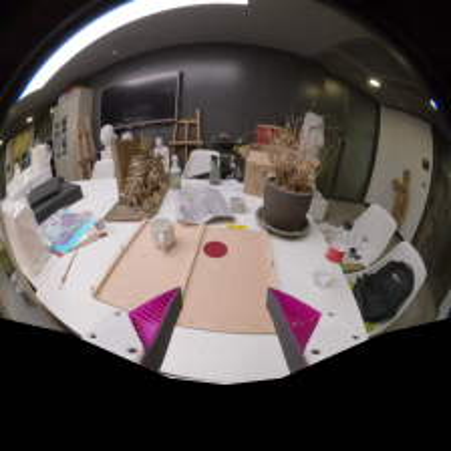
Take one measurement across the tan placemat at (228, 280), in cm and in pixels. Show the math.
True span ~ 24.3 cm
Edges: (192, 276), (270, 285)
Apparent span = sqrt((270 - 192)**2 + (285 - 276)**2) = 79 px
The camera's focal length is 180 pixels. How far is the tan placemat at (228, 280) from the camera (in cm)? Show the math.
Distance from the camera = focal length * true span / apparent span = 180 * 24.3 / 79 = 55.4 cm
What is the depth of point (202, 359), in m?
0.309
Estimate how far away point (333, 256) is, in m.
0.437
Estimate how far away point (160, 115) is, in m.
2.092
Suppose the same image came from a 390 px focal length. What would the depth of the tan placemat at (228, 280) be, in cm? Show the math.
Distance from the camera = focal length * true span / apparent span = 390 * 24.3 / 79 = 120.0 cm
